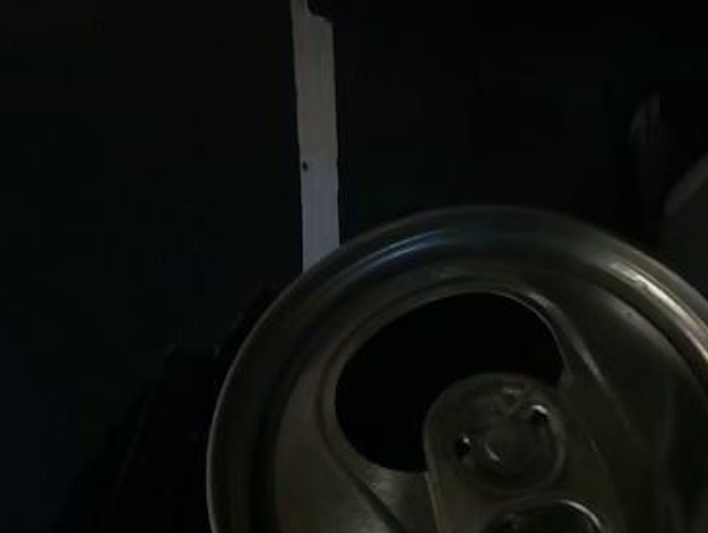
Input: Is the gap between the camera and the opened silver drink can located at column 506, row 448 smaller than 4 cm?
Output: no
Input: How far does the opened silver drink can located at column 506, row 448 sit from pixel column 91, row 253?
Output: Around 62.8 cm, point to point.
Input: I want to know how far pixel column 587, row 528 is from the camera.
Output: Close to 7.1 cm.
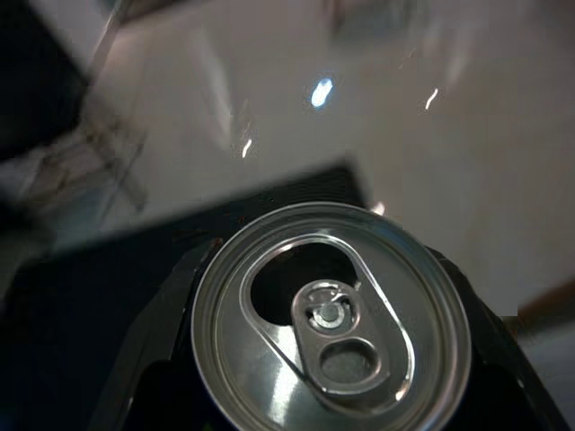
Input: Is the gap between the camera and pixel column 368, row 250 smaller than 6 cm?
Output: no
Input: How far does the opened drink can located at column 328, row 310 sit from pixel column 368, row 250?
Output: Around 1.6 cm, point to point.
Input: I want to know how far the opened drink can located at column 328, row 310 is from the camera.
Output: Close to 7.1 cm.
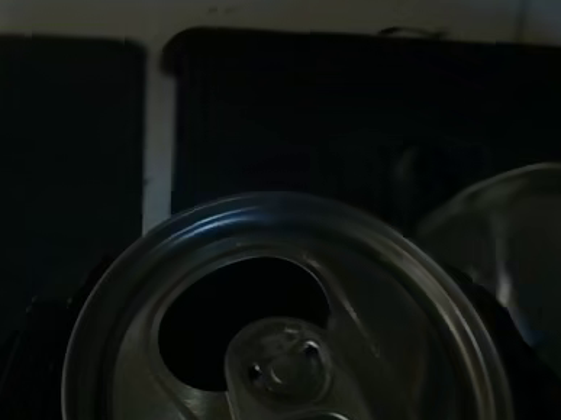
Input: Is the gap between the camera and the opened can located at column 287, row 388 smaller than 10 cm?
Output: yes
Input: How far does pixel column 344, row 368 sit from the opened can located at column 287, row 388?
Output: Around 0.8 cm, point to point.
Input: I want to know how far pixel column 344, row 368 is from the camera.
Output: Close to 7.9 cm.
